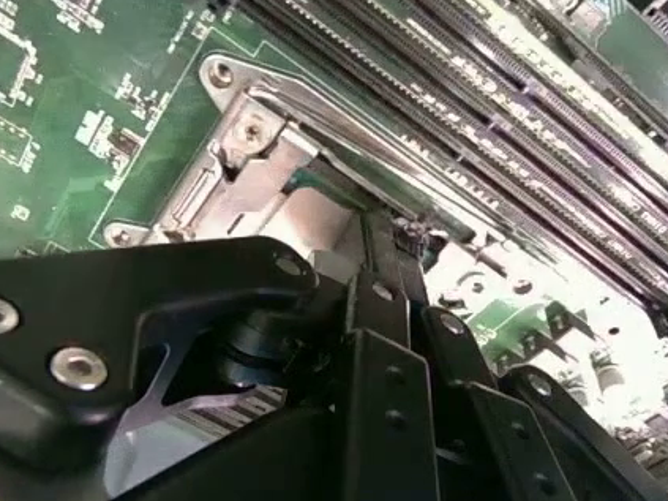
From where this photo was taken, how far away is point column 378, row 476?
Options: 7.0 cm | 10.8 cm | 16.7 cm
7.0 cm
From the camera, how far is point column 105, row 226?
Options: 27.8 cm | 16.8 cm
16.8 cm
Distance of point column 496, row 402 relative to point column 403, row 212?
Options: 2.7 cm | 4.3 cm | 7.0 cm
7.0 cm
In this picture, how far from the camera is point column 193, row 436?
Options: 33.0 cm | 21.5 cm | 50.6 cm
21.5 cm
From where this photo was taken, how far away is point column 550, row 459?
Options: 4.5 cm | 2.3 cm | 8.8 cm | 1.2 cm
8.8 cm
